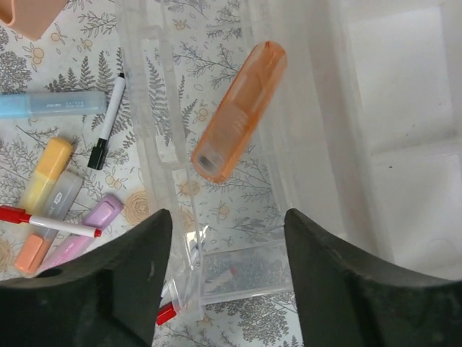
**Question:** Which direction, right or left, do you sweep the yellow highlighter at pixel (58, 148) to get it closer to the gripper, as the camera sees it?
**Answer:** Right.

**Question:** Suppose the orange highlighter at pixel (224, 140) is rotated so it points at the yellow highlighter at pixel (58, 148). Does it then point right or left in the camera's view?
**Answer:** Left.

